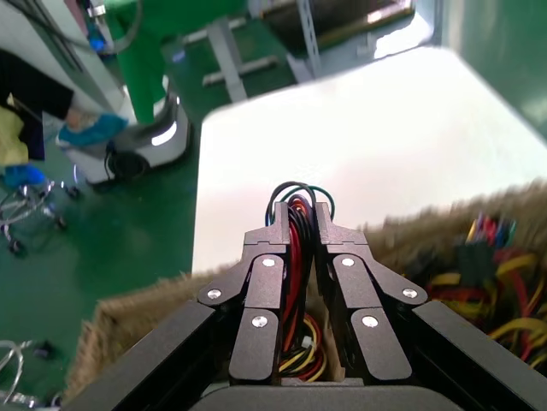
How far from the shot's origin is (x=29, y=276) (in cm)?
180.7

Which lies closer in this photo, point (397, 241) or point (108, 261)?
point (397, 241)

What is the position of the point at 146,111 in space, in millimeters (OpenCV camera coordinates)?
(-438, -322, 1291)

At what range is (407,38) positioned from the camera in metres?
1.436

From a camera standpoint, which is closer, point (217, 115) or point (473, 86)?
point (473, 86)

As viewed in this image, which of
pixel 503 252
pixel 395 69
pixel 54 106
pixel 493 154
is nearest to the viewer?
pixel 503 252

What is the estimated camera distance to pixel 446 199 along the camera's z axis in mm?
565

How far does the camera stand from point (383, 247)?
20.9 cm

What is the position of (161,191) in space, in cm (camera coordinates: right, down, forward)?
(-58.4, -7.3, 194.5)

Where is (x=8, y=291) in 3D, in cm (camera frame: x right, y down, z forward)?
(-127.0, 41.2, 177.4)

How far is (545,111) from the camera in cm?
141.5

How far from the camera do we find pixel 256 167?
2.415 feet

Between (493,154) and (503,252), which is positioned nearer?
(503,252)

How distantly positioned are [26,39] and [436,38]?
161.3 centimetres

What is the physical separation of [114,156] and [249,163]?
1376mm

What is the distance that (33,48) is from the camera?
153.8cm

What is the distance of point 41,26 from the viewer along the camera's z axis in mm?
1490

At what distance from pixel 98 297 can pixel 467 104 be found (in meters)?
1.551

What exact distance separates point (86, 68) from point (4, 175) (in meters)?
0.700

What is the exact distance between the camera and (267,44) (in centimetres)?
266.6

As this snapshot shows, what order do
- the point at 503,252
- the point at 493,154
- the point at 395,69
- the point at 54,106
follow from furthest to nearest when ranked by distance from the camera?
the point at 54,106
the point at 395,69
the point at 493,154
the point at 503,252

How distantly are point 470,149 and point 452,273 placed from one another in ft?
1.672

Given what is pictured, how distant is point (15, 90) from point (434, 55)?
166.6cm
